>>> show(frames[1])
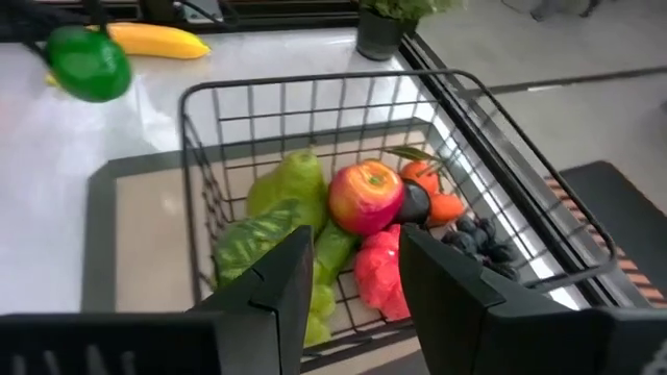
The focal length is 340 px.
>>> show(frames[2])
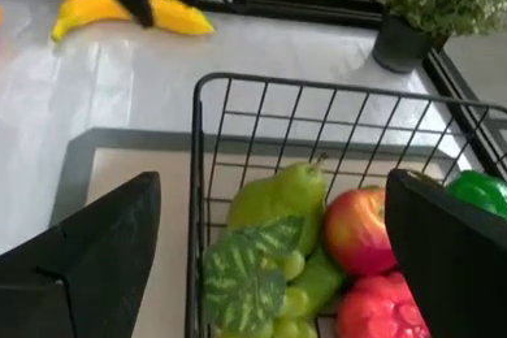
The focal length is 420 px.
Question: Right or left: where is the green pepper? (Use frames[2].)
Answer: right

